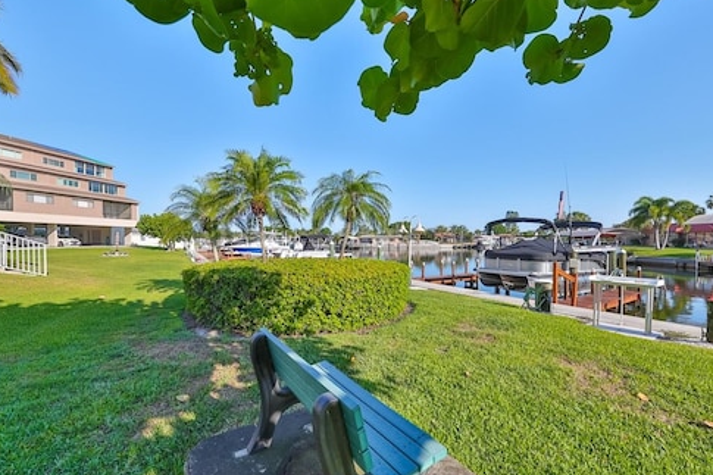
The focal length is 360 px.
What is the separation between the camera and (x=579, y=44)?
929 millimetres

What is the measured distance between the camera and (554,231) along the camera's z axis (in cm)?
1365

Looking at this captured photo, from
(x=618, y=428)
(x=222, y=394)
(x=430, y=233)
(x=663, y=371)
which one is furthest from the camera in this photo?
(x=430, y=233)

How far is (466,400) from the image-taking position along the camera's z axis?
11.1ft

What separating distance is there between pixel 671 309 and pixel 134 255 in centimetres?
2997

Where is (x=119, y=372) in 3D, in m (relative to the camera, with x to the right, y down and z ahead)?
(-2.65, 1.52, 3.95)

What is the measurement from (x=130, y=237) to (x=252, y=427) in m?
56.1

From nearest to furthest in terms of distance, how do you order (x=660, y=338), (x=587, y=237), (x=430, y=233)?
(x=660, y=338) → (x=587, y=237) → (x=430, y=233)

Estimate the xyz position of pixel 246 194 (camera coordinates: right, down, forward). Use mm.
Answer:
(-4277, -1618, 13808)

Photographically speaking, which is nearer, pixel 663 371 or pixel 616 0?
pixel 616 0

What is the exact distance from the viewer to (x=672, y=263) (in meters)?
25.5

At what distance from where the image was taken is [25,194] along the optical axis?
112 feet

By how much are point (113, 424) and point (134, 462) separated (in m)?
0.64

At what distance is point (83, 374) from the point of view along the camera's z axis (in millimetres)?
3897

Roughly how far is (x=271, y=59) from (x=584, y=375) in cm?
466

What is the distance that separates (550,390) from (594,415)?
1.67 ft

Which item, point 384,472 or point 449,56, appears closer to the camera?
point 449,56

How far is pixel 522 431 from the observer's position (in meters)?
2.85

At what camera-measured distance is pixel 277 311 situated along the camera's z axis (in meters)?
5.42

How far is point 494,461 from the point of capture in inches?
97.1

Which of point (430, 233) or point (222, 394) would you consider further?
point (430, 233)

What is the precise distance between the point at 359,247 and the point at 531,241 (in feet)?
46.7

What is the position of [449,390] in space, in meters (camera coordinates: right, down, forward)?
(0.95, 1.57, 3.61)
